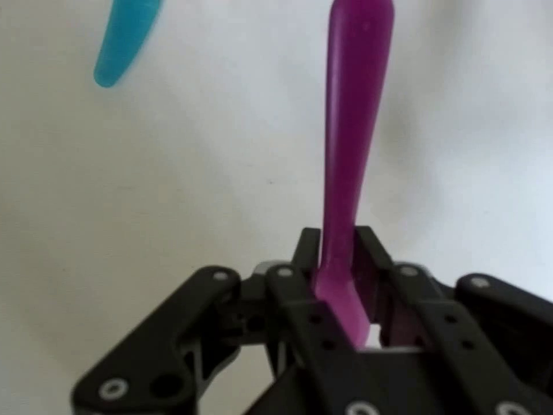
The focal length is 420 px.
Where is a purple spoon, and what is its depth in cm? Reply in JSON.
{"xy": [357, 91], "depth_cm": 12.5}
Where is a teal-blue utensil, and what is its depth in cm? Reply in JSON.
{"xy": [124, 43], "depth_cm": 22.1}
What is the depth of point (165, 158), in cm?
24.7
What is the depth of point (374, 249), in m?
0.145
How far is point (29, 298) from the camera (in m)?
0.285
